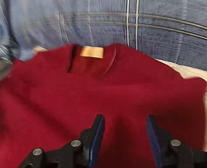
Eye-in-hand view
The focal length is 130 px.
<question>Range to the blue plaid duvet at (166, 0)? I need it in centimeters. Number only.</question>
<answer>14.0</answer>
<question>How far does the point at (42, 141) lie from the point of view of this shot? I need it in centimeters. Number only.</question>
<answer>15.8</answer>
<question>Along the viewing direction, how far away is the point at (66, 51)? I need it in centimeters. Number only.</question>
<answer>26.5</answer>
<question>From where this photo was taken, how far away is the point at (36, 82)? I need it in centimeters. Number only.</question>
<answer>24.8</answer>
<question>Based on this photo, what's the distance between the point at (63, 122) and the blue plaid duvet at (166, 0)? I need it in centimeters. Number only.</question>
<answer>22.2</answer>
